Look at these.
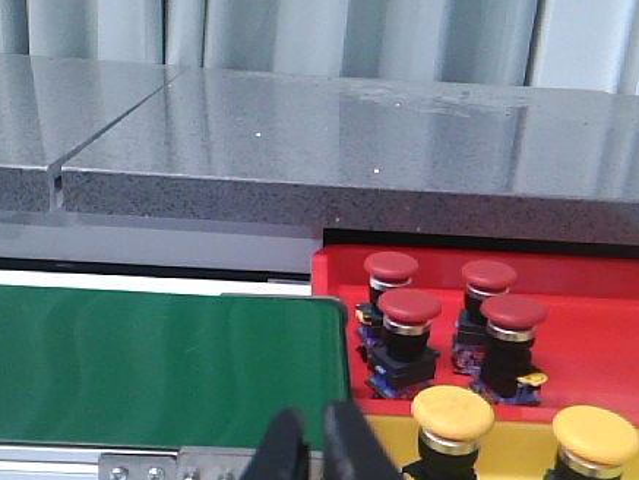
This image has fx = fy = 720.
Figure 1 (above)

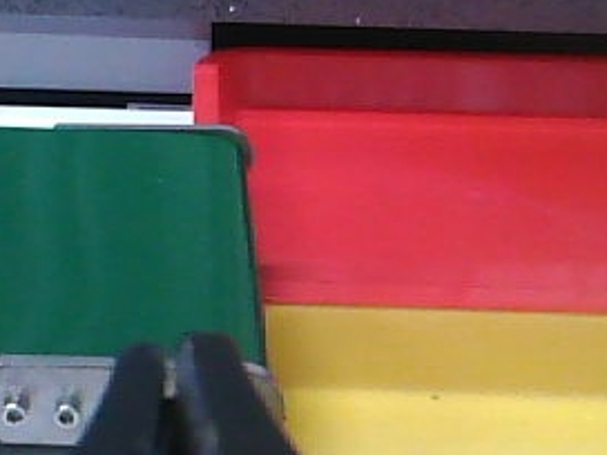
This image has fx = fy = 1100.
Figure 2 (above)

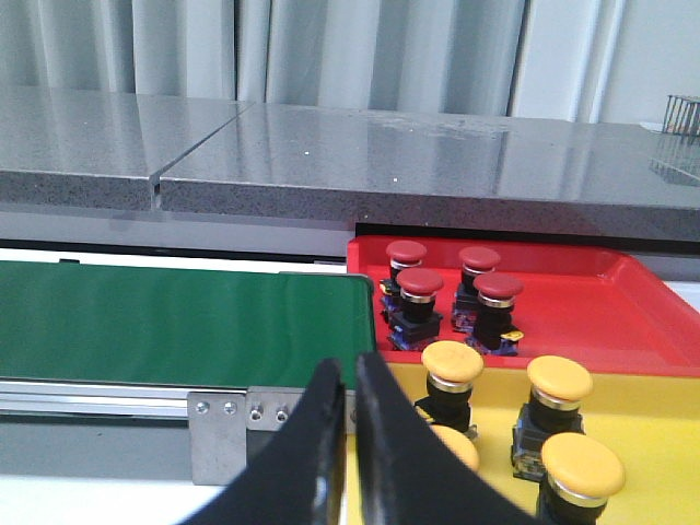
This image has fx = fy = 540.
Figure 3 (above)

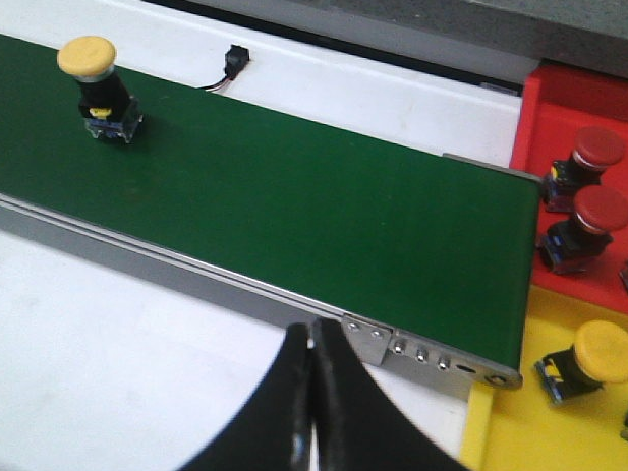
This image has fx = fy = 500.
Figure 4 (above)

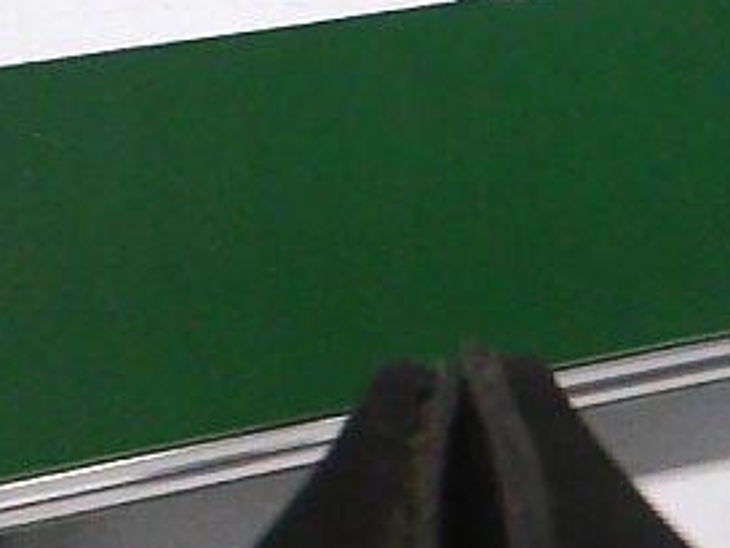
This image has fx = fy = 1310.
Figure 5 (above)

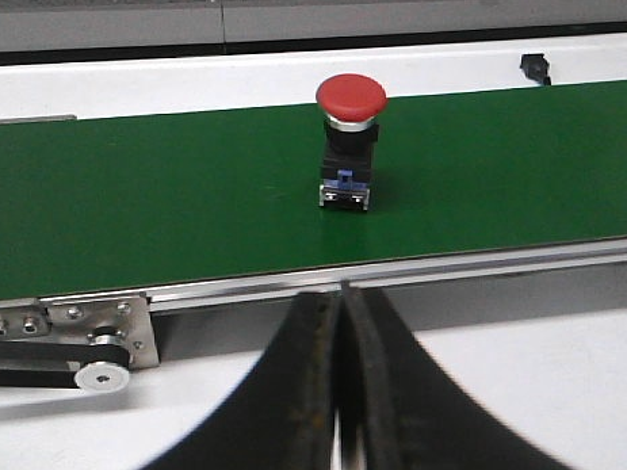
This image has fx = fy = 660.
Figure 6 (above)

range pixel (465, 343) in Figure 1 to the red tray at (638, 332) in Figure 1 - 17.7 cm
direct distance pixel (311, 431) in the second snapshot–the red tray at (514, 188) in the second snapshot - 21.7 cm
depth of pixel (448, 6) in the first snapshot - 121.5 cm
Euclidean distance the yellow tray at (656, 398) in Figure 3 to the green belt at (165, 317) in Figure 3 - 36.1 cm
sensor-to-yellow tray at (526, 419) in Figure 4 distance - 35.3 cm
